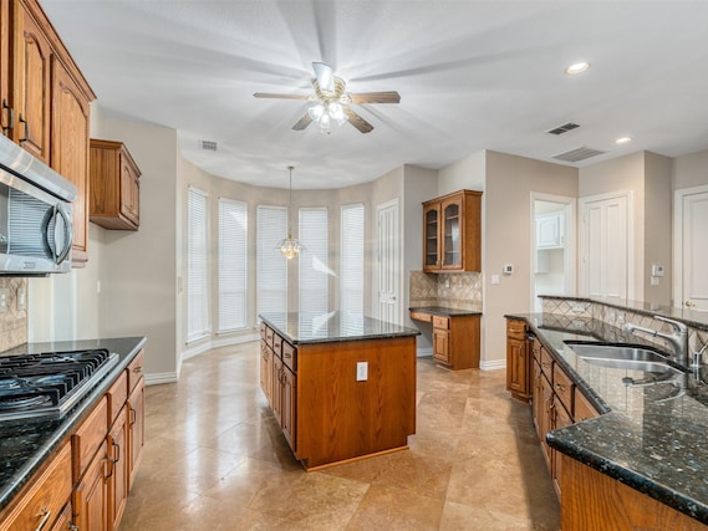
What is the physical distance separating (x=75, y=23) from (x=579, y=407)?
372 centimetres

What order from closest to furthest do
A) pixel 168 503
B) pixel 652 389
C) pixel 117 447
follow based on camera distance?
pixel 652 389 < pixel 117 447 < pixel 168 503

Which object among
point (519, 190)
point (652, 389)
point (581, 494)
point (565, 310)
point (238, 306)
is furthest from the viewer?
point (238, 306)

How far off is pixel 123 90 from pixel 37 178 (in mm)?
2421

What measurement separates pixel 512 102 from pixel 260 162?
3553mm

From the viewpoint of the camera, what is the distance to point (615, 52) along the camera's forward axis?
8.72ft

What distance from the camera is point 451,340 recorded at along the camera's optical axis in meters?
4.82

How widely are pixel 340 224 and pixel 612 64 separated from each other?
5.04m

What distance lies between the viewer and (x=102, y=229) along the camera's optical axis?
4.02 m

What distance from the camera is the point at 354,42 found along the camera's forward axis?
2.61m

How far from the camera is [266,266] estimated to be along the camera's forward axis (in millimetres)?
7049

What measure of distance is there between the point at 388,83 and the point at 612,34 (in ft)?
5.34

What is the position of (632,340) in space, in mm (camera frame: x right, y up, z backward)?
(1850, -495, -2379)

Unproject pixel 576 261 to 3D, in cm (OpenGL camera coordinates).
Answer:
(339, 6, -546)

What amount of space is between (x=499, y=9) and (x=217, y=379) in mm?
4582

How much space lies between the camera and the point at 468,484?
231 cm

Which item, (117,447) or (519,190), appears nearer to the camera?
(117,447)

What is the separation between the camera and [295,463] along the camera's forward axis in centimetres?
257

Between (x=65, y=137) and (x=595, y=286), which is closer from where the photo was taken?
(x=65, y=137)

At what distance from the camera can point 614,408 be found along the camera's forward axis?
1.22 metres

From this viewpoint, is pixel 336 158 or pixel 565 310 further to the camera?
pixel 336 158

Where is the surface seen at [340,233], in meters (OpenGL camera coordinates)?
(-0.26, 0.64, -7.24)

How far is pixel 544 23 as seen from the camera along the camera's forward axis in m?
2.36
